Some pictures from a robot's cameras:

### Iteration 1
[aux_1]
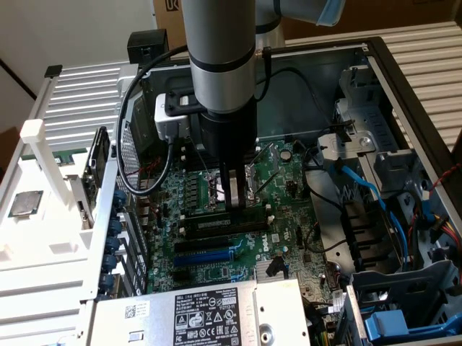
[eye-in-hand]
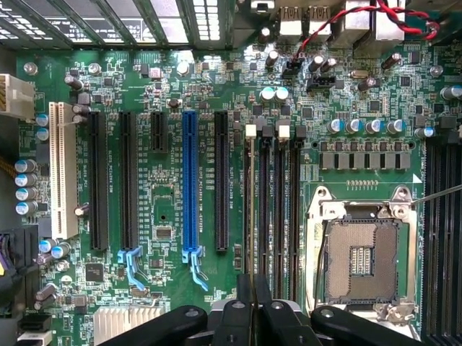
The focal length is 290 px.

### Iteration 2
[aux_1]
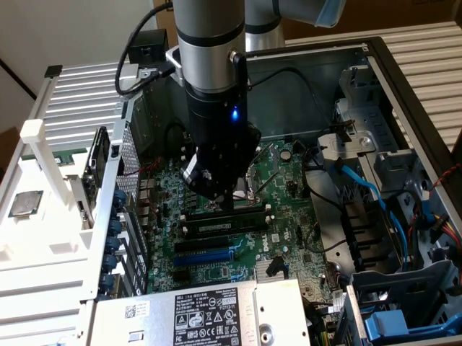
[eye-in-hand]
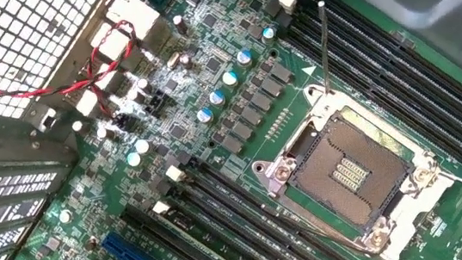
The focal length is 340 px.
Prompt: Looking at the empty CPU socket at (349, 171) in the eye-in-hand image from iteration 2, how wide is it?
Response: 6.1 centimetres.

